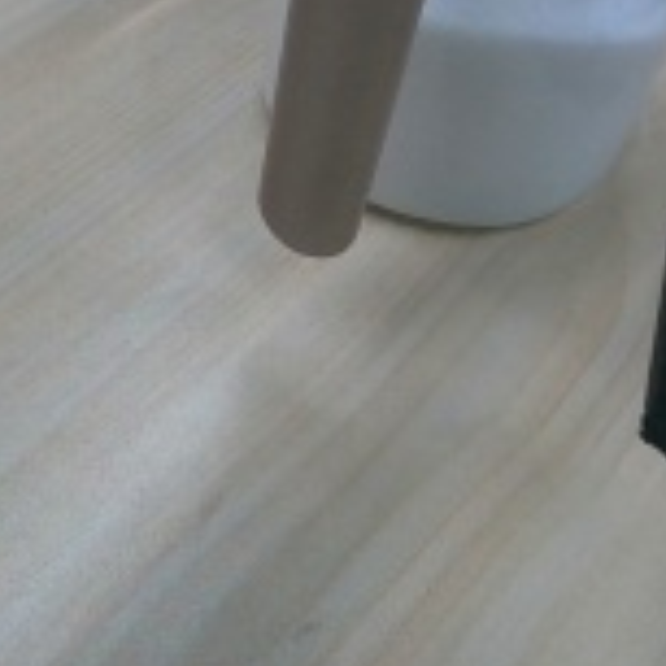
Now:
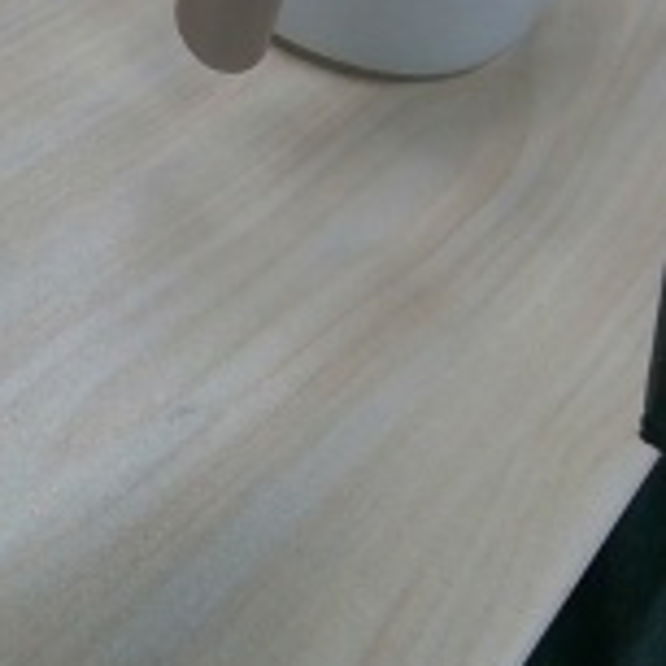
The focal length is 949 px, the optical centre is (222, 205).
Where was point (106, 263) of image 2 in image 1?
[210, 466]
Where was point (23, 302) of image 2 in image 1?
[130, 519]
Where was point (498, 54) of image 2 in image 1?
[585, 191]
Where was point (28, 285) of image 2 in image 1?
[132, 498]
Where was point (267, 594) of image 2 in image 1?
out of view
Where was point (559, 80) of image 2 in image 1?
[652, 211]
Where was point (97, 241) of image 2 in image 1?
[198, 442]
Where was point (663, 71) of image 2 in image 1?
out of view
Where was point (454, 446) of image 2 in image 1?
[601, 646]
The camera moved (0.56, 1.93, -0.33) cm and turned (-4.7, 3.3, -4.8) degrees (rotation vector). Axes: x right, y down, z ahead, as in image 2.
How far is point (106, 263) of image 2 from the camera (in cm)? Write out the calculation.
In image 1: (210, 466)
Lens distortion: small
With the camera's turn undone = (210, 466) rotated by (4.7, -3.3, 4.8) degrees = (138, 381)
Disparity in y = 381 - 263 = 118 px
Pixels from centre = 381 - 205 = 176 px
Depth = (focal length * move down - pixels from centre * move ahead) / disparity = (949 * 1.93 - 176 * (-0.33)) / 118 = (1831.57 - (-58.08)) / 118 = 1889.65 / 118 = 16.0 cm
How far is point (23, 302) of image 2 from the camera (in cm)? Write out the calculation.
In image 1: (130, 519)
Lens distortion: small
With the camera's turn undone = (130, 519) rotated by (4.7, -3.3, 4.8) degrees = (55, 426)
Disparity in y = 426 - 302 = 124 px
Pixels from centre = 426 - 205 = 221 px
Depth = (focal length * move down - pixels from centre * move ahead) / disparity = (949 * 1.93 - 221 * (-0.33)) / 124 = (1831.57 - (-72.93)) / 124 = 1904.5 / 124 = 15.4 cm
